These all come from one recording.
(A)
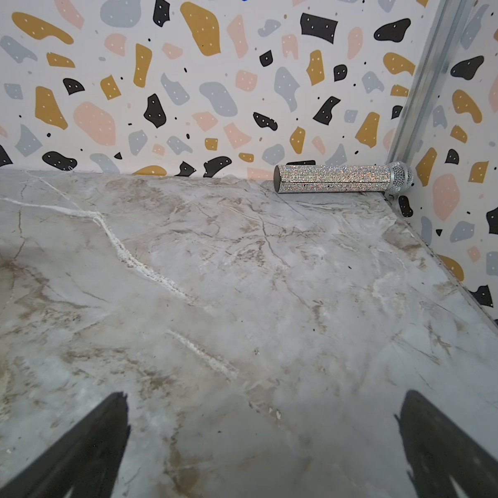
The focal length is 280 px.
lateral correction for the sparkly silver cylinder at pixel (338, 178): Right
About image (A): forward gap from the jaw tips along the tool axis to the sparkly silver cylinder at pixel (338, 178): 354 mm
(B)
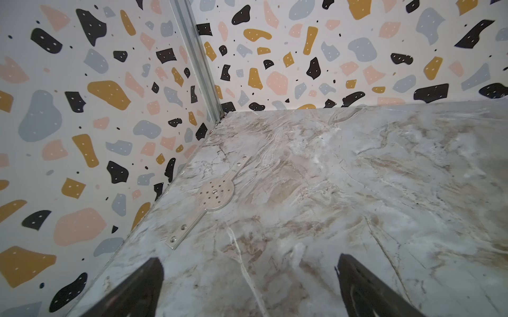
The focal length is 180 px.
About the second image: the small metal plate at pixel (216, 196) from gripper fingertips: 206 mm
